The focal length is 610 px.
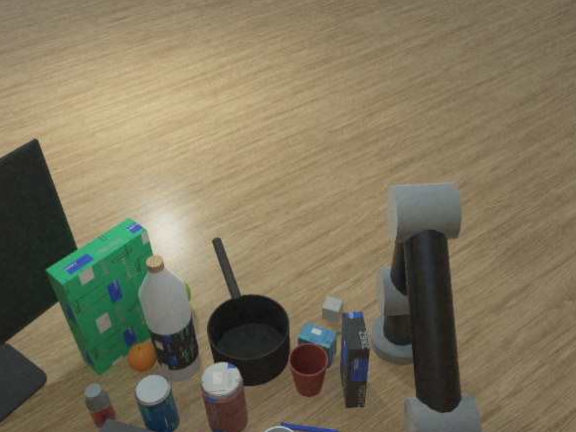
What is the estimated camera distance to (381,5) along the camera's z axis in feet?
8.825

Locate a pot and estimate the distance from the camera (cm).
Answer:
(249, 330), 135.6 cm

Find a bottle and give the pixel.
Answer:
[169,322]

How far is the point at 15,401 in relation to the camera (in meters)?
1.232

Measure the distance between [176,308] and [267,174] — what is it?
0.738 m

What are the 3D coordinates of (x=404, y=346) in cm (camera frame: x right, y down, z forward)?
(24.2, 27.3, 127.3)

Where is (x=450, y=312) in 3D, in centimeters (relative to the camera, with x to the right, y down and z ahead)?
(26.6, 15.8, 100.4)

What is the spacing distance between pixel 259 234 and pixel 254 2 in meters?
1.543

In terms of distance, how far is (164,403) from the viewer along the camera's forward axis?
1.108 m

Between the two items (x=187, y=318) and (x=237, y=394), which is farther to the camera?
(x=187, y=318)

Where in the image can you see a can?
(157, 404)

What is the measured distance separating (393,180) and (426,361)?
0.833m

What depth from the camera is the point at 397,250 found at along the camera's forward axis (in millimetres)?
1100

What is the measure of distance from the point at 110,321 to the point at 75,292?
0.440ft

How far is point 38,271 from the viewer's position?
1.247 meters

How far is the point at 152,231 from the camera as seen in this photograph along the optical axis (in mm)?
1623

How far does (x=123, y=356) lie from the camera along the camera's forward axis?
4.316 ft

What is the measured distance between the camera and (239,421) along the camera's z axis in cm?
114.3

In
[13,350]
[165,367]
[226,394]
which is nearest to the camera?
[226,394]

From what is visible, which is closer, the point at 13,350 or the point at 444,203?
the point at 444,203
